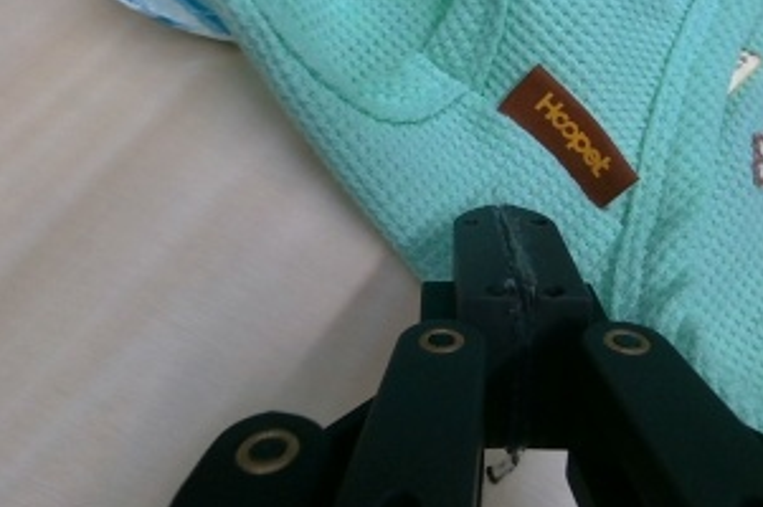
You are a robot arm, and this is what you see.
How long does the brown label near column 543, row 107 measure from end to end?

2.7 cm

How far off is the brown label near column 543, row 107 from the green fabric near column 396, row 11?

3.3 cm

